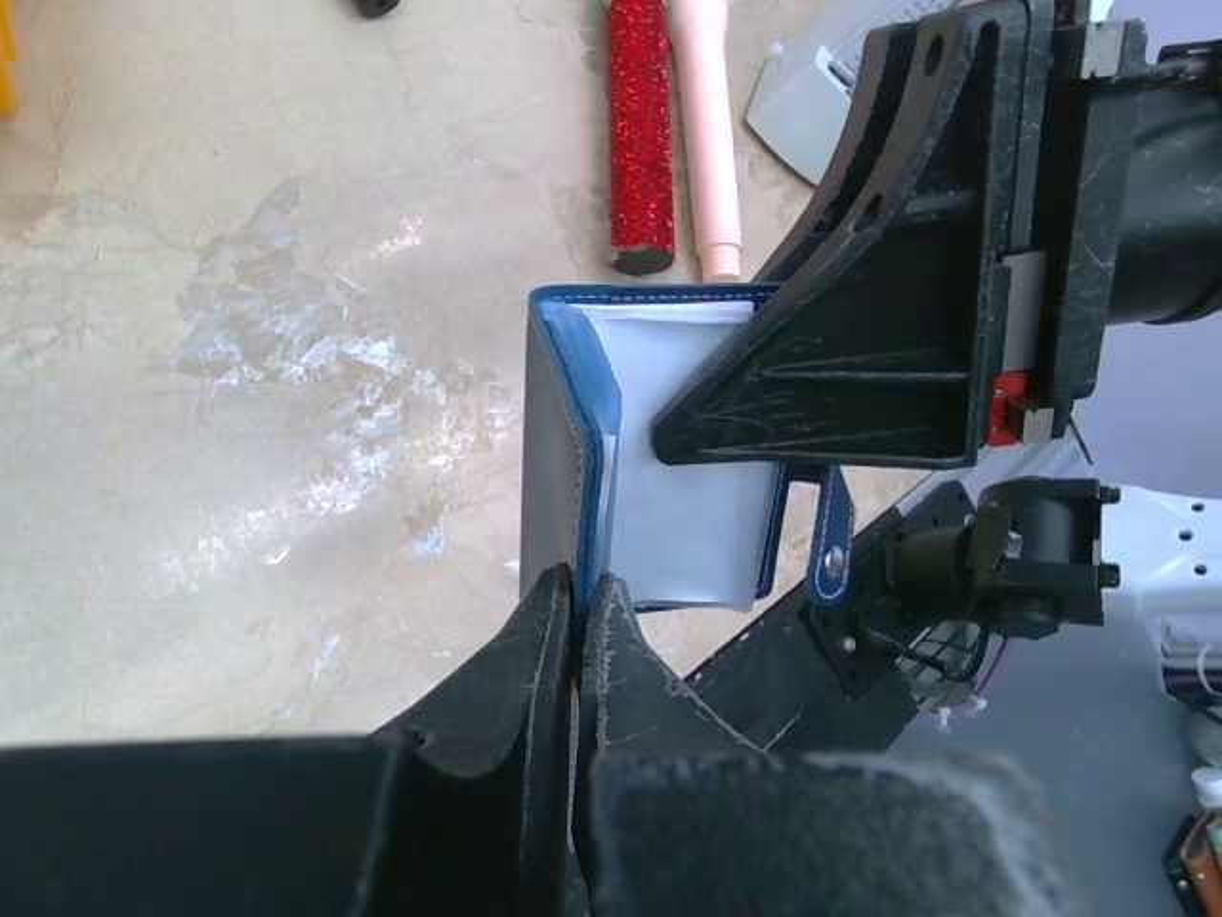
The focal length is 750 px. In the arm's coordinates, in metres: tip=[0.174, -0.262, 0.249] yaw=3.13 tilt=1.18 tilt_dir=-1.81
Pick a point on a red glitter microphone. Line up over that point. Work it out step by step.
Red glitter microphone: pixel (638, 85)
Where the gripper would land: (352, 639)
Gap right in the picture ~ 0.132 m
Gap up in the picture ~ 0.343 m
Picture right, in the arm's axes = (cos(yaw), sin(yaw)) = (cos(3.13), sin(3.13)) = (-1.000, 0.012)
Picture up, in the arm's axes = (-sin(yaw), cos(yaw)) = (-0.012, -1.000)
Move = gap right * picture right + gap up * picture up = 0.132 * (-1.000, 0.012) + 0.343 * (-0.012, -1.000) = (-0.136, -0.341) m
Goal = tip + move = (0.174, -0.262) + (-0.136, -0.341) = (0.038, -0.603) m
Length of the move = sqrt((-0.136)**2 + (-0.341)**2) = 0.367 m
Lined up before the move (within 0.02 m)? 0.367 >= 0.02, so no
